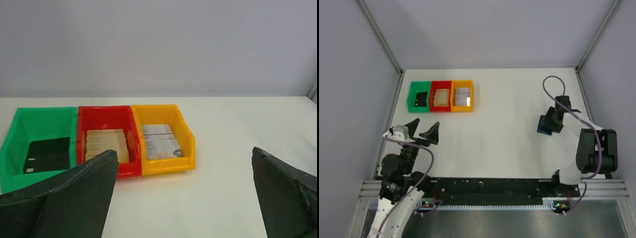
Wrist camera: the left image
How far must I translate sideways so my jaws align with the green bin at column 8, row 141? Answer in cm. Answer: 32.3 cm to the left.
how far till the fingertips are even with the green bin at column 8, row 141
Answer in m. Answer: 0.162 m.
